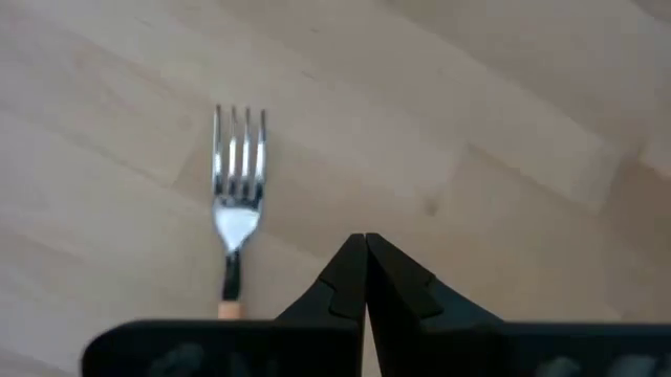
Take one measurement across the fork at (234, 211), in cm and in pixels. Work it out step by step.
Physical size ≈ 2.3 cm
Edges: (213, 211), (261, 212)
Size in pixels = √((261 − 213)² + (212 − 211)²) = 48 px
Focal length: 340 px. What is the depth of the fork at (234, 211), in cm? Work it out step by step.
Distance = focal length × physical size ÷ size in pixels = 340 × 2.3 ÷ 48 = 16.3 cm
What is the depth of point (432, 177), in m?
0.19
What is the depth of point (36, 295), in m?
0.15
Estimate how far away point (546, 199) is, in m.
0.20
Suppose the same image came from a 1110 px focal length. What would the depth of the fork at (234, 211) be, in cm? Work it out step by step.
Distance = focal length × physical size ÷ size in pixels = 1110 × 2.3 ÷ 48 = 53.2 cm
